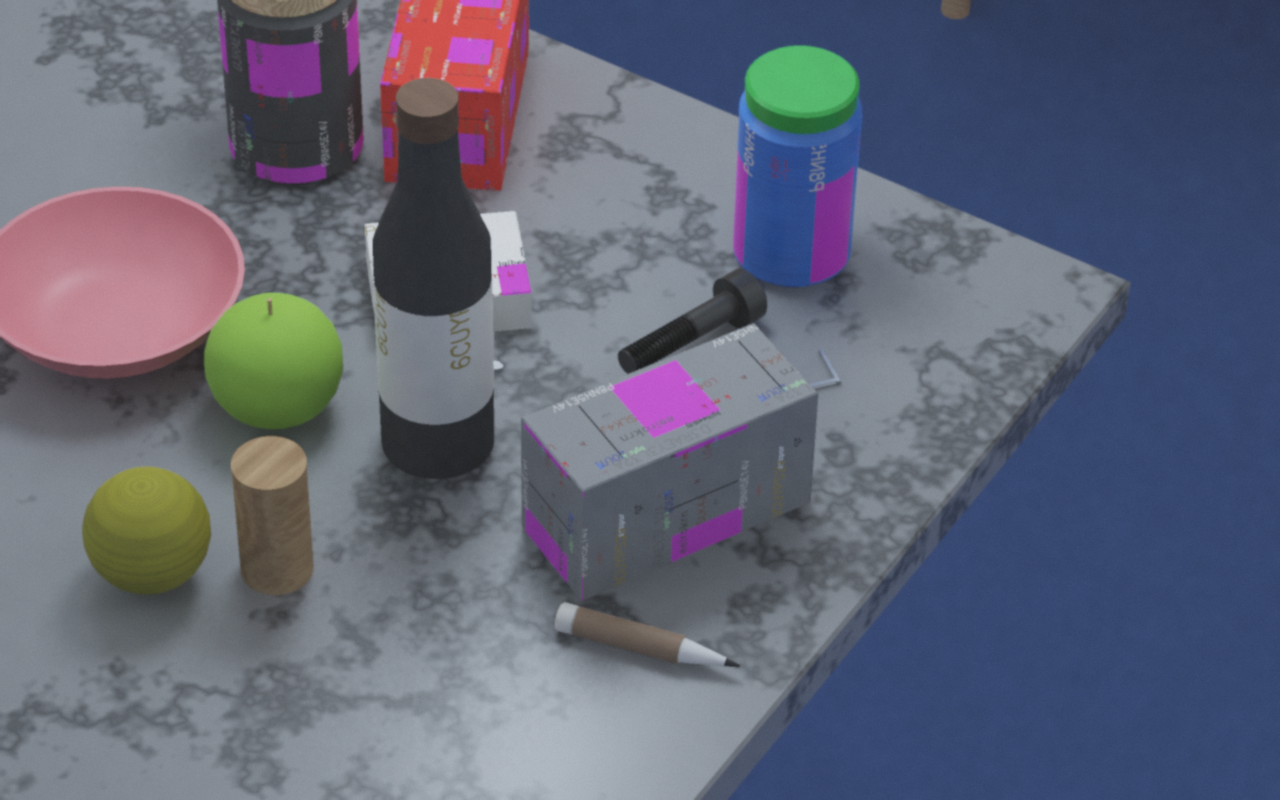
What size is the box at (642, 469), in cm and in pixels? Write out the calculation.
True size ≈ 16.6 cm
Edge pixels: (522, 522), (818, 393)
Size in the image = √((818 - 522)² + (522 - 393)²) = 323 px
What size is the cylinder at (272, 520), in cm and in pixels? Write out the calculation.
True size ≈ 8.3 cm
Edge pixels: (266, 437), (278, 594)
Size in the image = √((278 - 266)² + (594 - 437)²) = 157 px
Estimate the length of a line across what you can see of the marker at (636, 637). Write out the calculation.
True size ≈ 9.5 cm
Edge pixels: (556, 615), (739, 666)
Size in the image = √((739 - 556)² + (666 - 615)²) = 190 px
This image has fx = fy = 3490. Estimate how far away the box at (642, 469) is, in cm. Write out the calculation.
Distance from the camera = focal length × true size / size in the image = 3490 × 16.6 / 323 = 179.4 cm
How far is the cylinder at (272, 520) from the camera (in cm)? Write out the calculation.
Distance from the camera = focal length × true size / size in the image = 3490 × 8.3 / 157 = 184.5 cm
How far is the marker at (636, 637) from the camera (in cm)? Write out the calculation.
Distance from the camera = focal length × true size / size in the image = 3490 × 9.5 / 190 = 174.5 cm
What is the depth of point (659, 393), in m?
1.757
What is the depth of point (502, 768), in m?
1.682
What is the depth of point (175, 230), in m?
1.924
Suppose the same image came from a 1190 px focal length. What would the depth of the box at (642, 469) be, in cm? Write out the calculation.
Distance from the camera = focal length × true size / size in the image = 1190 × 16.6 / 323 = 61.2 cm
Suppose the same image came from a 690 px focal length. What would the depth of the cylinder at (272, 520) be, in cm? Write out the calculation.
Distance from the camera = focal length × true size / size in the image = 690 × 8.3 / 157 = 36.5 cm
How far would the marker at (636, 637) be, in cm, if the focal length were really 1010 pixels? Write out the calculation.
Distance from the camera = focal length × true size / size in the image = 1010 × 9.5 / 190 = 50.5 cm
